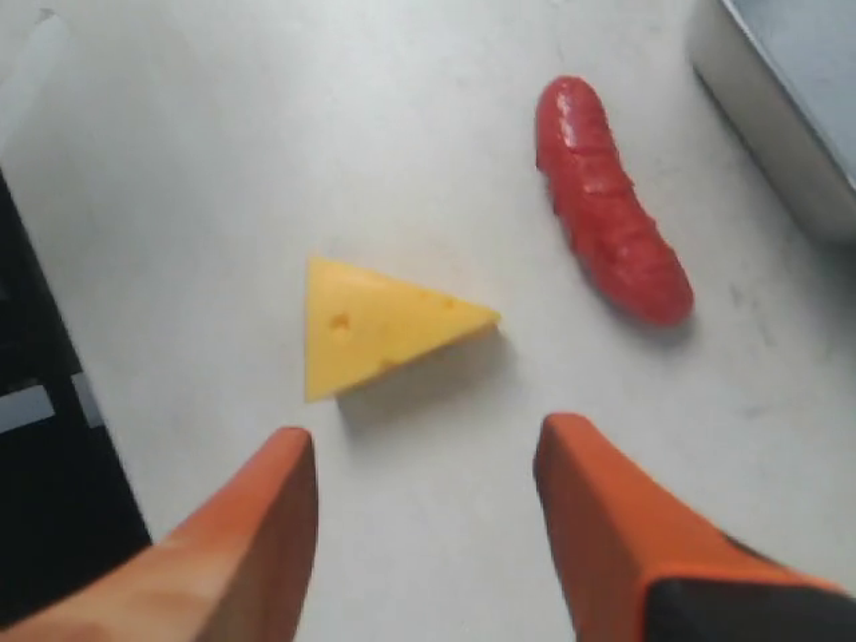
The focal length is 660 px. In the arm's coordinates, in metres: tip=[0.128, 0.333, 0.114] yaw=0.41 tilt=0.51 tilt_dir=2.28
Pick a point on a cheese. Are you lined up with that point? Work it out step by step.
Cheese: pixel (372, 321)
Spot straight below the gripper: (479, 428)
Offset right in the image ≈ -0.034 m
Offset up in the image ≈ 0.038 m
Image right, in the arm's axes = (cos(yaw), sin(yaw)) = (cos(0.41), sin(0.41)) = (0.917, 0.399)
Image up, in the arm's axes = (-sin(yaw), cos(yaw)) = (-0.399, 0.917)
Move = offset right × image right + offset up × image up = -0.034 × (0.917, 0.399) + 0.038 × (-0.399, 0.917) = (-0.046, 0.021) m
Target = tip + move = (0.128, 0.333) + (-0.046, 0.021) = (0.082, 0.354) m
Length of the move = √((-0.046)² + 0.021²) = 0.051 m
Lined up (within 0.02 m)? 0.051 ≥ 0.02, so no
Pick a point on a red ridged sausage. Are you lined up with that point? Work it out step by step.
Red ridged sausage: pixel (619, 246)
Spot straight below the gripper: (479, 428)
Offset right in the image ≈ 0.049 m
Offset up in the image ≈ 0.065 m
Image right, in the arm's axes = (cos(yaw), sin(yaw)) = (cos(0.41), sin(0.41)) = (0.917, 0.399)
Image up, in the arm's axes = (-sin(yaw), cos(yaw)) = (-0.399, 0.917)
Move = offset right × image right + offset up × image up = 0.049 × (0.917, 0.399) + 0.065 × (-0.399, 0.917) = (0.019, 0.079) m
Target = tip + move = (0.128, 0.333) + (0.019, 0.079) = (0.147, 0.412) m
Length of the move = √(0.019² + 0.079²) = 0.081 m
Lined up (within 0.02 m)? 0.081 ≥ 0.02, so no
